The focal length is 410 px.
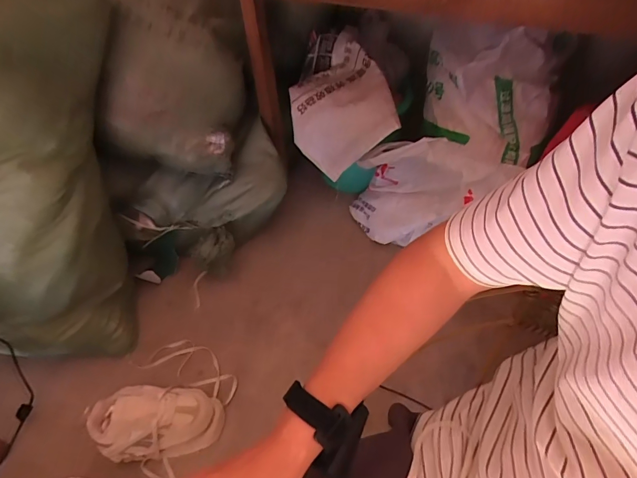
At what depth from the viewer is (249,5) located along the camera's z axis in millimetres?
1037

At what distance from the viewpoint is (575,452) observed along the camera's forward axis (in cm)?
31.0

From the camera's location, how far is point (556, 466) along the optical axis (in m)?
0.309

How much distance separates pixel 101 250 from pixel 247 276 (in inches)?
17.31

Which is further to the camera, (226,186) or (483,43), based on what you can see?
(226,186)

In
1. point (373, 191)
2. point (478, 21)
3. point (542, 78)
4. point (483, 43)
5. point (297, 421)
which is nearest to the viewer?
point (297, 421)

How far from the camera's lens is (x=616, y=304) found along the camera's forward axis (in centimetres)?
27.2

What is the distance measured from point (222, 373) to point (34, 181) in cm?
57.5

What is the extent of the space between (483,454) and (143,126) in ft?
3.152

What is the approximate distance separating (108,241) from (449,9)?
911 millimetres

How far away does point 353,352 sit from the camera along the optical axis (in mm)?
377

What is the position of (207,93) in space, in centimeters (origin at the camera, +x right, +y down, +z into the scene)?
(-29.2, -38.2, 108.5)

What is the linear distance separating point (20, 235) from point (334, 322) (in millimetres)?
751

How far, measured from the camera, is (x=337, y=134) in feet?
3.829

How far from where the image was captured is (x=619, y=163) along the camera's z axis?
0.801 feet

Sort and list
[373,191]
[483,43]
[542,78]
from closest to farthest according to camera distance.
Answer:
[483,43] < [542,78] < [373,191]

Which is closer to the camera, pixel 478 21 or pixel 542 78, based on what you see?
pixel 478 21

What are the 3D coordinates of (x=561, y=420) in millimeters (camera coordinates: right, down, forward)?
(197, 147, 333)

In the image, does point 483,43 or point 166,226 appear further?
point 166,226

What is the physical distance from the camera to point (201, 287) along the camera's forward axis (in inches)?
49.48

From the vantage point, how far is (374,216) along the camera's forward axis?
4.125 ft

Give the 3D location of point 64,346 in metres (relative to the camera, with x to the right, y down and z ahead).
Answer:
(-0.598, 0.252, 0.970)

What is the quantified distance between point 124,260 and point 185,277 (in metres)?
0.182
